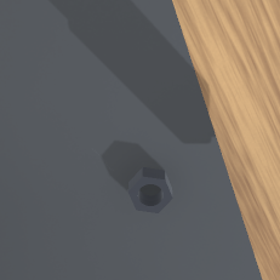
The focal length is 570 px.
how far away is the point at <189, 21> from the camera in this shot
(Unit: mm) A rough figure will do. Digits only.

170

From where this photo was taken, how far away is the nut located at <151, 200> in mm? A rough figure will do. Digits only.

191

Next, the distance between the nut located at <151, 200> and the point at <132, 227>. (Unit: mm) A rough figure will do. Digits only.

15

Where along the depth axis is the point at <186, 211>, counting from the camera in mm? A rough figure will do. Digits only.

196

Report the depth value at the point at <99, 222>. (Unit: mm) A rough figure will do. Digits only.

199

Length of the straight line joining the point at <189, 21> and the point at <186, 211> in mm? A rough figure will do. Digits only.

65

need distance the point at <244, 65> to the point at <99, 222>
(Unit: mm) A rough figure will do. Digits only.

73

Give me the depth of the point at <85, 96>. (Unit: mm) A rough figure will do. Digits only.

179

